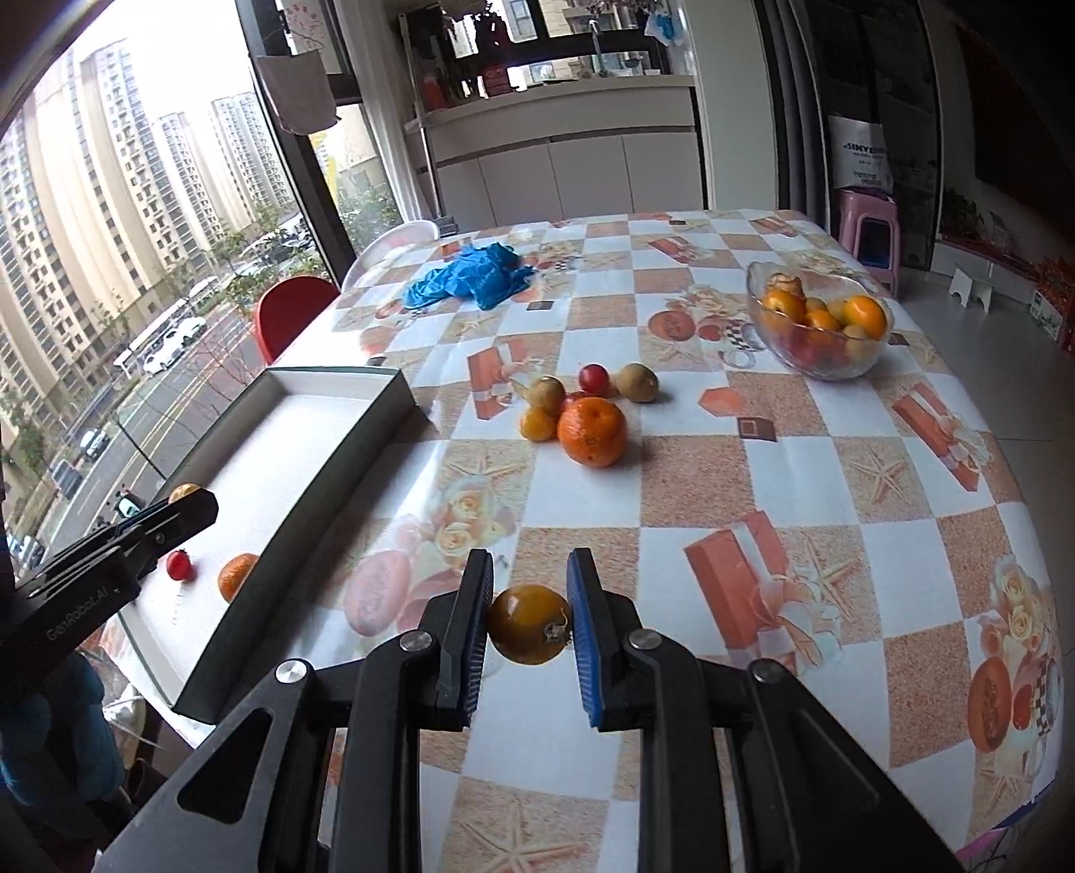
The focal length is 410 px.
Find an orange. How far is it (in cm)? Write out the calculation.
Pixel: (591, 428)
Opposite edges: (557, 432), (627, 432)
Apparent span = 627 - 557 = 70 px
Actual span: about 3.8 cm
Depth = focal length * actual span / apparent span = 410 * 3.8 / 70 = 22.3 cm
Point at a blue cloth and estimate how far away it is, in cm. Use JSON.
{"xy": [487, 274], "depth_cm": 42.5}
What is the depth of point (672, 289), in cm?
36.9
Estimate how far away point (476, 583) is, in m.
0.100
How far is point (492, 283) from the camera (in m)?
0.414
